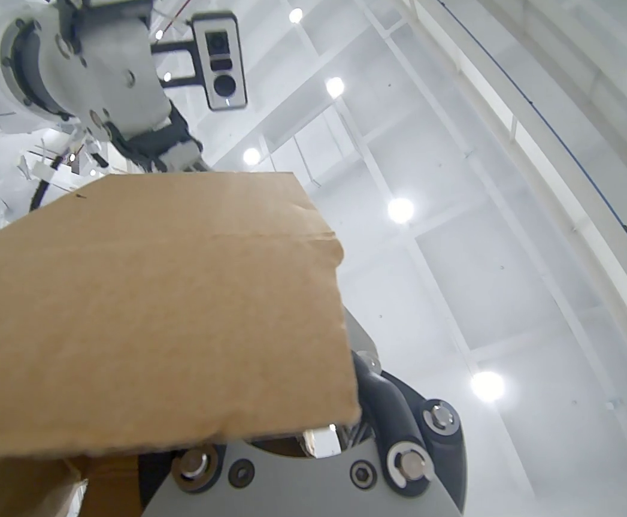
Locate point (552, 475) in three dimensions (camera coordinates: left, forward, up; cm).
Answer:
(-335.9, 367.0, -301.7)

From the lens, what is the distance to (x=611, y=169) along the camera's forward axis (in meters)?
3.305

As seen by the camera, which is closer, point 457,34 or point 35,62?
point 35,62

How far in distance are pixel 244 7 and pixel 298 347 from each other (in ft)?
27.567

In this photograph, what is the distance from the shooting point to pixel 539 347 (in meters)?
3.950

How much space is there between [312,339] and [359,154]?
17.944 feet

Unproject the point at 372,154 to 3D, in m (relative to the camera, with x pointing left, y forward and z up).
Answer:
(-1.004, 5.023, 1.781)

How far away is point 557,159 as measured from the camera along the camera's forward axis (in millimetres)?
3304

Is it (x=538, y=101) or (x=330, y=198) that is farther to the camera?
(x=330, y=198)

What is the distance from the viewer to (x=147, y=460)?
0.058 meters

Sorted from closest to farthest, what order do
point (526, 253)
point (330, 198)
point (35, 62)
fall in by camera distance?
point (35, 62), point (526, 253), point (330, 198)

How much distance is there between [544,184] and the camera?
3707 mm

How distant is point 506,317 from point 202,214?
500.6 centimetres

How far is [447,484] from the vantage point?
2.42 inches

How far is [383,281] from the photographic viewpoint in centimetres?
478.6

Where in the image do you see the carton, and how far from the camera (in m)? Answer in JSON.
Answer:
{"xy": [132, 309], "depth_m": 0.061}

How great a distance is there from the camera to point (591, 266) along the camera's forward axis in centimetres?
348.3

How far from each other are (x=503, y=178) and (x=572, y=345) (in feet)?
8.246
